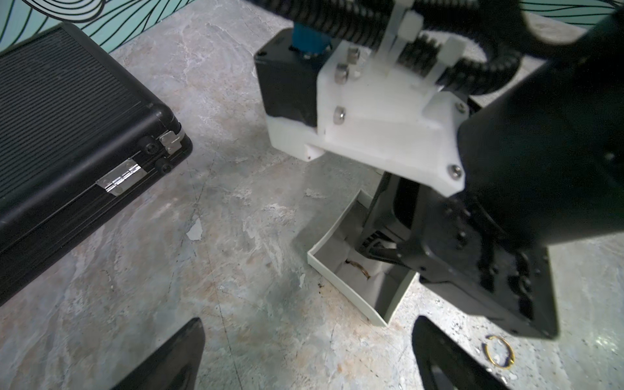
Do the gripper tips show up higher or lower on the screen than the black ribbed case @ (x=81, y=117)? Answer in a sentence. The gripper tips are lower in the image.
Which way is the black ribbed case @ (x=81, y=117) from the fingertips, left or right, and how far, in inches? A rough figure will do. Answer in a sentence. The side offset from the fingertips to the black ribbed case @ (x=81, y=117) works out to 8 inches to the left.
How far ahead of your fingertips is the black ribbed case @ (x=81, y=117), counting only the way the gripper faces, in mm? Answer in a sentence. The gripper's remaining advance to be level with the black ribbed case @ (x=81, y=117) is 141 millimetres.
